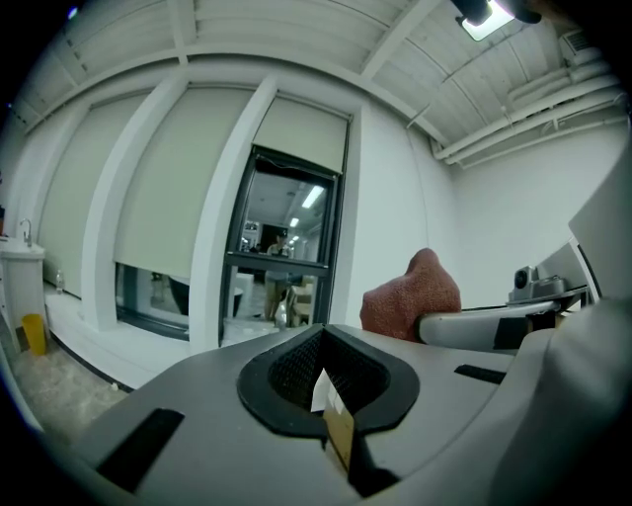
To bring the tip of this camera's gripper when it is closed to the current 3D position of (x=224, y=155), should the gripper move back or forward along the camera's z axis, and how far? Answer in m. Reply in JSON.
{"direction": "forward", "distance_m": 0.541}

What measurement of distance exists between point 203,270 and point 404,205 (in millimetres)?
1384

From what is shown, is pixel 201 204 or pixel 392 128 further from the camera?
pixel 392 128

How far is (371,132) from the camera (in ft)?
3.328

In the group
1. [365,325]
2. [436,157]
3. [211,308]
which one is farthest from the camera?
[436,157]

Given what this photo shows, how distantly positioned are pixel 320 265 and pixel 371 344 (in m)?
1.035

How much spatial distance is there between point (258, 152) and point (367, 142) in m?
0.850

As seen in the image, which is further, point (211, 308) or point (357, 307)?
point (357, 307)

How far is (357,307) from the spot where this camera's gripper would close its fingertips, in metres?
0.844

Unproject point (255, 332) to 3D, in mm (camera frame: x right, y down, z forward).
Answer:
(-463, 572, 949)

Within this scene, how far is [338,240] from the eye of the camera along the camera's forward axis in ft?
3.633

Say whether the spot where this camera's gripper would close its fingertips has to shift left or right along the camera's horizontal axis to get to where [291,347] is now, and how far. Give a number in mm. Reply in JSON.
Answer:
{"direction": "left", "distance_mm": 23}

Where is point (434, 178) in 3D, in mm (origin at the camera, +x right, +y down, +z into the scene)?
(1216, -796, 1260)

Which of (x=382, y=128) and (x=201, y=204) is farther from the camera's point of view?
(x=382, y=128)

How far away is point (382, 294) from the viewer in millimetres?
123

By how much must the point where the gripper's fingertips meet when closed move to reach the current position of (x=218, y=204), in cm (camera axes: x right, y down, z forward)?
(-51.1, -29.8, 53.2)

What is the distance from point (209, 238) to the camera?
2.046 ft

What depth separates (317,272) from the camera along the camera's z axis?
43.58 inches

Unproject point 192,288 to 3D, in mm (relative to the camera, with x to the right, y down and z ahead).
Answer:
(-616, 169, 582)

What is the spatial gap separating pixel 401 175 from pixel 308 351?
1405mm

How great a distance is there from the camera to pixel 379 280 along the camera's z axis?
93.8cm

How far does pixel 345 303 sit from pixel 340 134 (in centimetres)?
141.0

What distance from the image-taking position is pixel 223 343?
2.632 ft

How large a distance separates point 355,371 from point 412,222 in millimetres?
1279

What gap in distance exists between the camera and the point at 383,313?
11.8cm

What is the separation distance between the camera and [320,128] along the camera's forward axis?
42.07 inches

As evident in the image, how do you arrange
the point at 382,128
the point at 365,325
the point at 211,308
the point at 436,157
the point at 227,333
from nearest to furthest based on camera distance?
the point at 365,325
the point at 211,308
the point at 227,333
the point at 382,128
the point at 436,157
